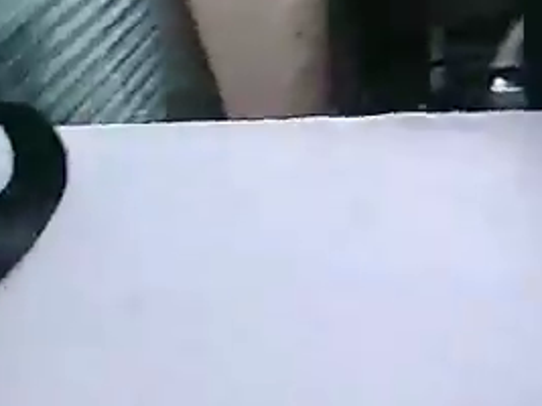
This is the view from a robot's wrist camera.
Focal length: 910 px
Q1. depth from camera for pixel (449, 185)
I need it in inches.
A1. 16.9

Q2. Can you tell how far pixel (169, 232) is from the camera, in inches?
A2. 17.5

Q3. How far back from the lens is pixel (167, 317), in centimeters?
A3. 39.2

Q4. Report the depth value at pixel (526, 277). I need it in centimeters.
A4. 36.3

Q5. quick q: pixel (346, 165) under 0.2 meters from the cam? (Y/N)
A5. N

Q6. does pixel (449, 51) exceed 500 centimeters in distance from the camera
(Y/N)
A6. N

